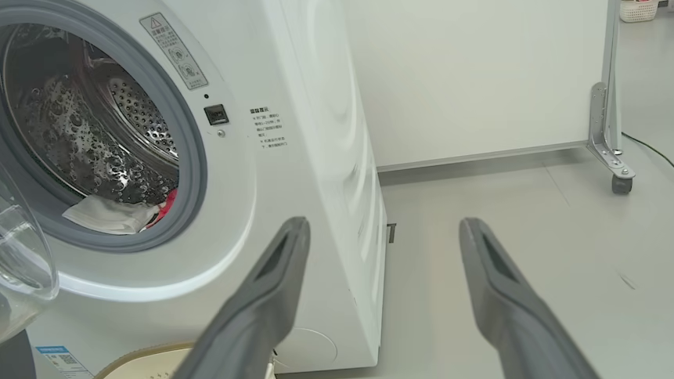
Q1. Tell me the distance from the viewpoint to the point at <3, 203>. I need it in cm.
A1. Roughly 38 cm

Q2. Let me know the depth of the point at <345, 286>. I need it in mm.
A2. Roughly 500 mm

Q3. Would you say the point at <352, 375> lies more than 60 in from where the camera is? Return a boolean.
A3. False

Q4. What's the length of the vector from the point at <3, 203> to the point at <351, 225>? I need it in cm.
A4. Roughly 38 cm

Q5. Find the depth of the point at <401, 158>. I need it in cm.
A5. Roughly 104 cm

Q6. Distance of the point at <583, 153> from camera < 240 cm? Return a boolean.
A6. True

